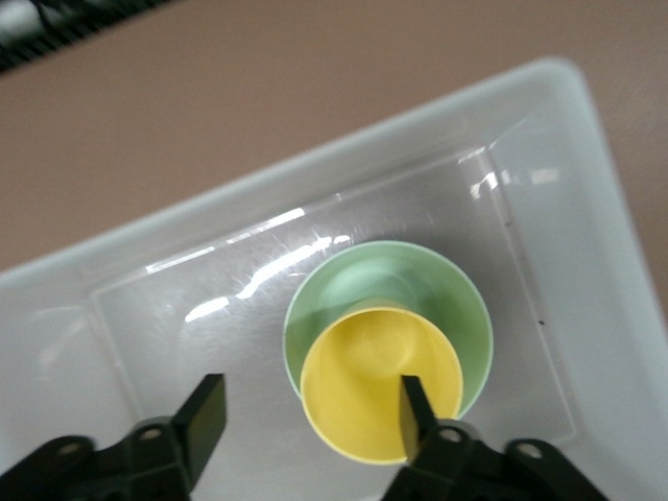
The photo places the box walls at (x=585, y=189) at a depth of 18.5 cm.
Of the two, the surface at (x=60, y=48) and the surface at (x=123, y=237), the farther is the surface at (x=60, y=48).
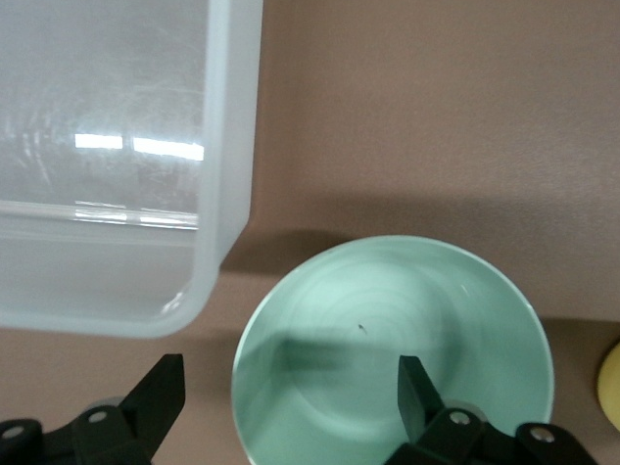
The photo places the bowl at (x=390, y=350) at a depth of 18.0 cm.
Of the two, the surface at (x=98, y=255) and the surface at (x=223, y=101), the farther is the surface at (x=98, y=255).
